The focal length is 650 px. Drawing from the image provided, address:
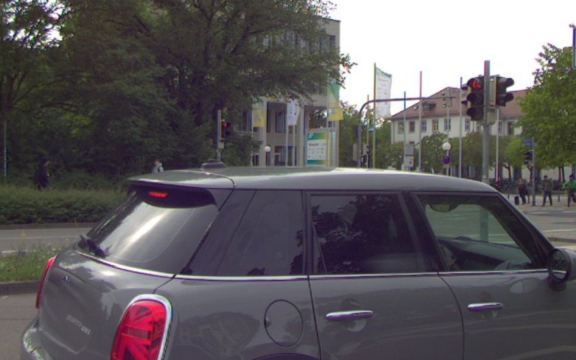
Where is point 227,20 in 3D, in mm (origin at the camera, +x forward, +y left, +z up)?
(34083, 3283, 8097)

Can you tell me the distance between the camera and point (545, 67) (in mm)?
45753

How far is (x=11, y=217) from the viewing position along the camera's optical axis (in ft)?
55.8

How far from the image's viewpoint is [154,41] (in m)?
32.5

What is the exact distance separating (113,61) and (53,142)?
758cm

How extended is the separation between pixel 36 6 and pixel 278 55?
15090mm

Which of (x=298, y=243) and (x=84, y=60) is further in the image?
(x=84, y=60)

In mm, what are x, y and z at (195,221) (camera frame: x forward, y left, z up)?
(2701, 389, -167)

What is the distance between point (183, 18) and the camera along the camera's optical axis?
31.6m

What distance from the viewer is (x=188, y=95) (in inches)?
1381

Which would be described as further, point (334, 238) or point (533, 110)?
point (533, 110)

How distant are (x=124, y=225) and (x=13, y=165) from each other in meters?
22.2

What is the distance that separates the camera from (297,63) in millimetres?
36125

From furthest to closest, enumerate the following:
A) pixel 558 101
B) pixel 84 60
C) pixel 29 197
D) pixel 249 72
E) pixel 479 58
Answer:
pixel 558 101 → pixel 249 72 → pixel 84 60 → pixel 29 197 → pixel 479 58

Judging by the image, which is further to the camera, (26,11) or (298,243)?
(26,11)

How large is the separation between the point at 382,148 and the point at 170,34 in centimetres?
4905

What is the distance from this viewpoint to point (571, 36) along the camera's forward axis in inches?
630

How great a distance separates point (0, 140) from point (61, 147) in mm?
2478

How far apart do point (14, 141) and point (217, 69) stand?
12882mm

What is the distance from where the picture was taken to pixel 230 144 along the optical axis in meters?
34.6

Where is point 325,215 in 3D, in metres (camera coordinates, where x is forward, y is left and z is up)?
(3.93, -0.21, -0.20)

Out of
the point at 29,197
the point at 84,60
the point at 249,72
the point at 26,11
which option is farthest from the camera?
the point at 249,72

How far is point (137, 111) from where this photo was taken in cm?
2733
